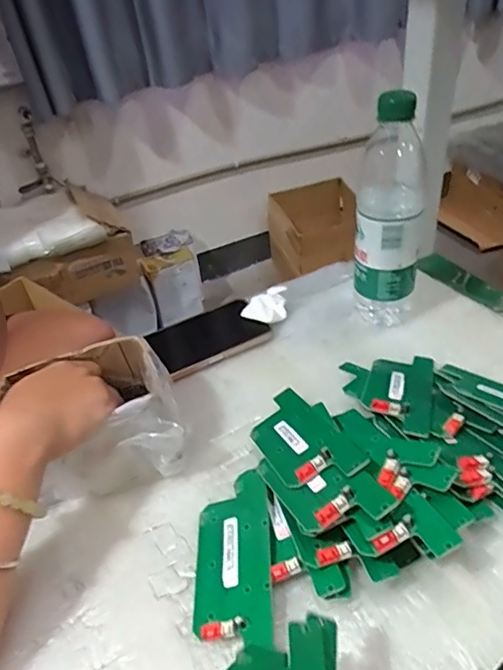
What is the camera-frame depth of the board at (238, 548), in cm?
36.9
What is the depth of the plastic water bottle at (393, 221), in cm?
51.4
